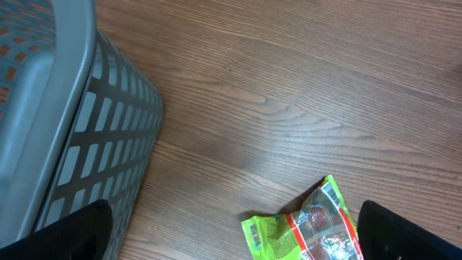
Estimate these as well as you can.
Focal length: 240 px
How much reach is still needed along the approach axis to get level with the packet? Answer: Roughly 6.6 inches.
Shift the hand to face the packet: how much over and up or down? Answer: Right 4.6 inches, down 8.3 inches.
To reach the grey slatted basket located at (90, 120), how far do I go left or right, up or down, forward or back? Answer: Left 3.8 inches, up 0.4 inches, forward 2.9 inches.
